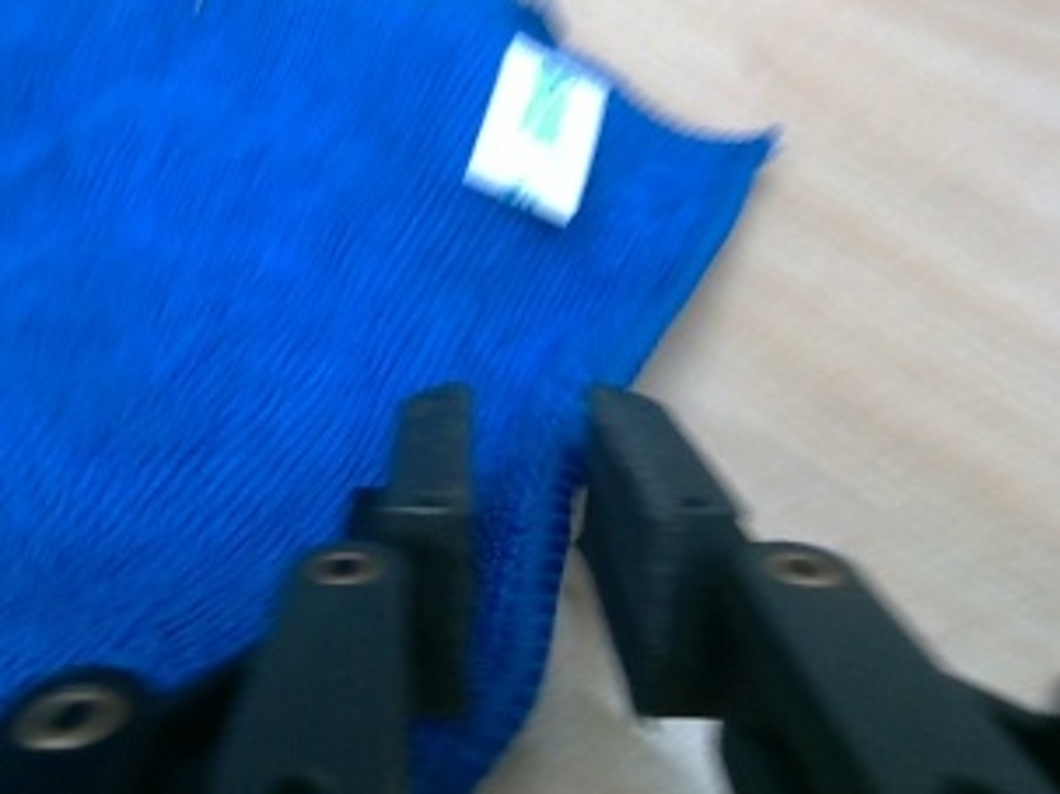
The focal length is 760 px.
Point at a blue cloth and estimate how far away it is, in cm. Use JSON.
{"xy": [113, 246], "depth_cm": 13.6}
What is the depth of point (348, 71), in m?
0.161
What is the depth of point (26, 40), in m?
0.168
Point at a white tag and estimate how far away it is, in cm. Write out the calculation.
Position in the image: (540, 124)
Edges: (489, 114), (591, 148)
Apparent span = sqrt((591 - 489)^2 + (148 - 114)^2) = 108 px
Actual span: about 2.0 cm
Depth = focal length * actual span / apparent span = 760 * 2.0 / 108 = 14.1 cm
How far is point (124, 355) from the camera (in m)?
0.119
